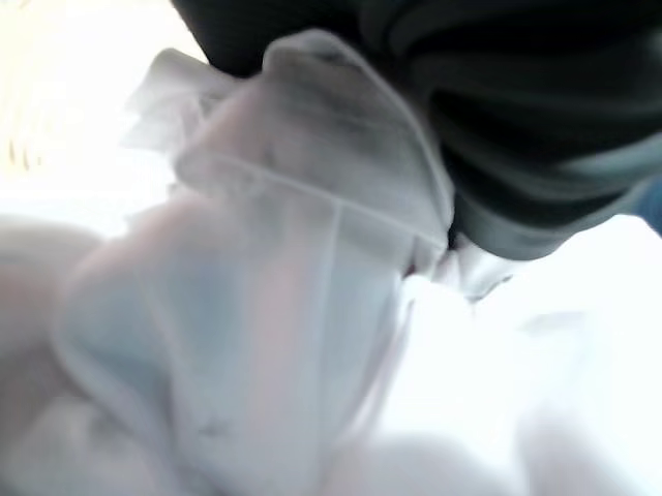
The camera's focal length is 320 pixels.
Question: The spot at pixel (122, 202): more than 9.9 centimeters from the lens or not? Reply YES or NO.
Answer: YES.

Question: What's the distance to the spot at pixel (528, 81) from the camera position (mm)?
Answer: Looks like 62 millimeters.

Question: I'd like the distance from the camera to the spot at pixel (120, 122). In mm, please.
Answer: 151 millimeters or so.

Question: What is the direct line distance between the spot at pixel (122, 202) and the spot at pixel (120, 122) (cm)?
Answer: Somewhere around 3.9 centimeters.

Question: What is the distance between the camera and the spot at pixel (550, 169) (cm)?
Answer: I'd say 7.5 centimeters.

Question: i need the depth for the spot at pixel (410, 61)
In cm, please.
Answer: About 8.1 centimeters.

